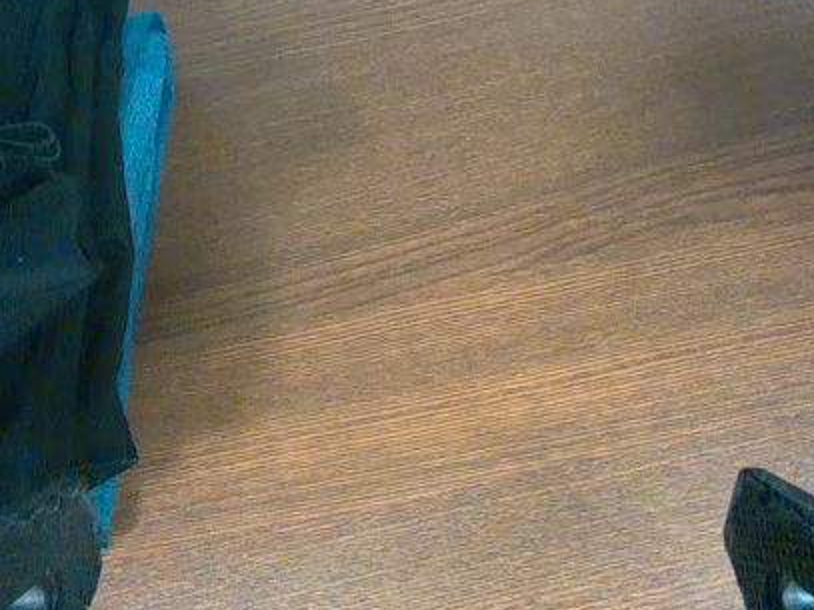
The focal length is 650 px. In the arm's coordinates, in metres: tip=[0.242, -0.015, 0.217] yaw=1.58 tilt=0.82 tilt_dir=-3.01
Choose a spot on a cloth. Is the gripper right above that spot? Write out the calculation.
Cloth: pixel (147, 97)
Spot straight below the gripper: (478, 516)
Error right in the image ≈ -0.183 m
Error up in the image ≈ 0.224 m
Image right, in the arm's axes = (cos(yaw), sin(yaw)) = (cos(1.58), sin(1.58)) = (-0.009, 1.000)
Image up, in the arm's axes = (-sin(yaw), cos(yaw)) = (-1.000, -0.009)
Move = error right * image right + error up * image up = -0.183 * (-0.009, 1.000) + 0.224 * (-1.000, -0.009) = (-0.222, -0.185) m
New position = tip + move = (0.242, -0.015) + (-0.222, -0.185) = (0.020, -0.200) m
Length of the move = sqrt((-0.222)^2 + (-0.185)^2) = 0.289 m
Lined up (within 0.02 m)? 0.289 >= 0.02, so no
